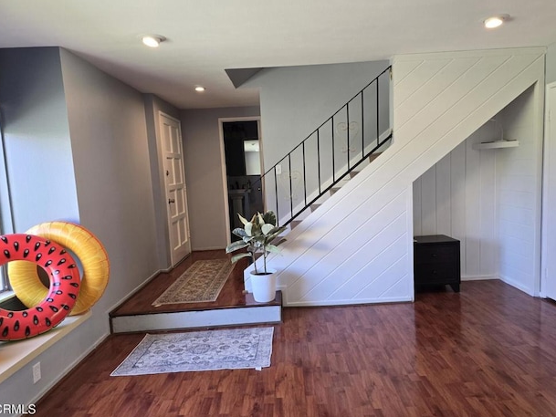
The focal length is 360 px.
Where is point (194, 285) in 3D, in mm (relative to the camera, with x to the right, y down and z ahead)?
(-977, 892, 4154)

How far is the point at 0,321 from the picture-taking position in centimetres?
222

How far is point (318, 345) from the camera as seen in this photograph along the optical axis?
2.90 metres

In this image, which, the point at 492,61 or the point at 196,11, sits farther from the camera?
the point at 492,61

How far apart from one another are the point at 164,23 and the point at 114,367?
256cm

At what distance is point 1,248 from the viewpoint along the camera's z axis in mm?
2316

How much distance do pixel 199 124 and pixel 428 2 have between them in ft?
13.9

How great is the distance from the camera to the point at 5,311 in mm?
2320

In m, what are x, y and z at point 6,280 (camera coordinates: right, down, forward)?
(-2.13, 0.57, 2.83)

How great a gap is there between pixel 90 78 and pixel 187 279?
2429mm

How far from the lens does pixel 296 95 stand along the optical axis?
452cm

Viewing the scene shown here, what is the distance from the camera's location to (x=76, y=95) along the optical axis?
300 cm

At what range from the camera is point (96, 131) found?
3.30 metres

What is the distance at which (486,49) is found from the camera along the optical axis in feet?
11.1

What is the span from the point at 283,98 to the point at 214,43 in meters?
1.75

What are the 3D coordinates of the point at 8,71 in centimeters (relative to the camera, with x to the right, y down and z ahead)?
(-211, -107, 283)

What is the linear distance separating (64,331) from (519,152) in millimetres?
4538

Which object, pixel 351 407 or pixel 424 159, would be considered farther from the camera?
pixel 424 159

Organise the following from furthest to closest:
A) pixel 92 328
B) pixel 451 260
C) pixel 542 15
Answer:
1. pixel 451 260
2. pixel 92 328
3. pixel 542 15

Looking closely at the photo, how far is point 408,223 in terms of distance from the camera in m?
3.61

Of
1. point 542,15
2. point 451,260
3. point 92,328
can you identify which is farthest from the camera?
point 451,260

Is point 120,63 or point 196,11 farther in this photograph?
point 120,63

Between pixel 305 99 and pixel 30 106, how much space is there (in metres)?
2.90
